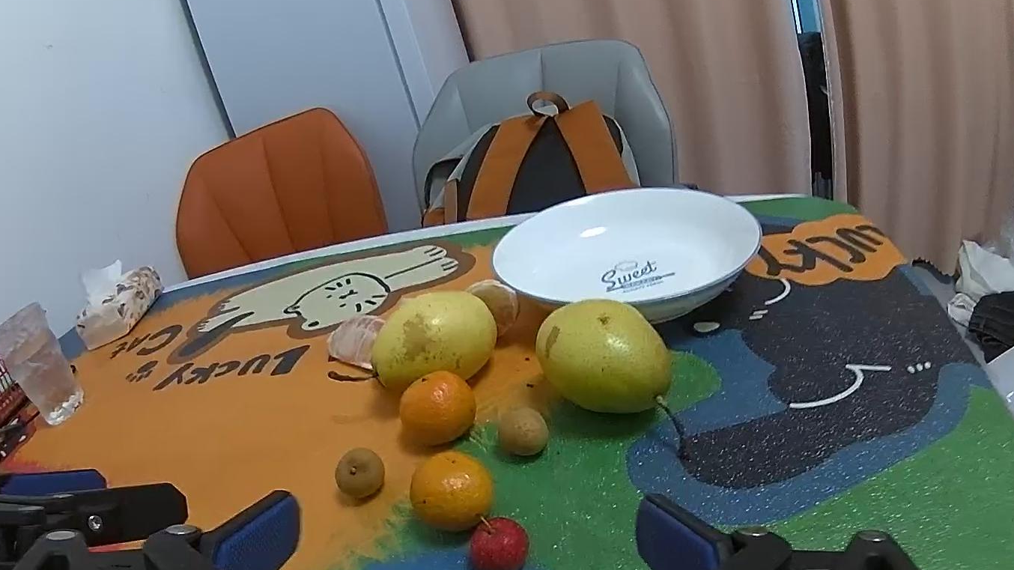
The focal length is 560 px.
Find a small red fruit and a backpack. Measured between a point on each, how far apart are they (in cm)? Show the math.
Small red fruit: at (499, 545), depth ≈ 23.3 cm
Backpack: at (543, 158), depth ≈ 81.2 cm
Difference in the image plane ≈ 40.6 cm
Depth difference = 81.2 − 23.3 = 57.9 cm
Distance = √(difference in the image plane² + depth difference²) = √(40.6² + 57.9²) = 70.7 cm
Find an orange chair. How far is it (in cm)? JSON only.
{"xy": [281, 192], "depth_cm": 118.4}
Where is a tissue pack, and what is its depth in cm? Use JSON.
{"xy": [120, 304], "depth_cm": 66.6}
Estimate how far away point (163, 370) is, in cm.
53.9
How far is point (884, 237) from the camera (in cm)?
37.7
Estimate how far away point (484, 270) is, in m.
0.510
